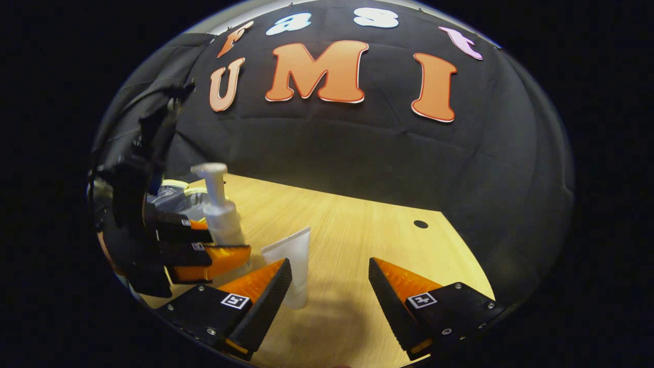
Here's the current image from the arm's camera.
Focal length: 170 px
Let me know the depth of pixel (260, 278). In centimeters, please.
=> Around 9.9 cm.
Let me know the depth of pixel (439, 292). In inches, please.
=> Roughly 2.3 in from the viewpoint.
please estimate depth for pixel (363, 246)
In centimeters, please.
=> Roughly 35.4 cm from the viewpoint.
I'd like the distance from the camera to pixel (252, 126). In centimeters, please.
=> Around 57.9 cm.
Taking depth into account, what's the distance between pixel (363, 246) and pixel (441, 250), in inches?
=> roughly 8.8 in
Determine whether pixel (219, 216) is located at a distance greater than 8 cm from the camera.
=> Yes.
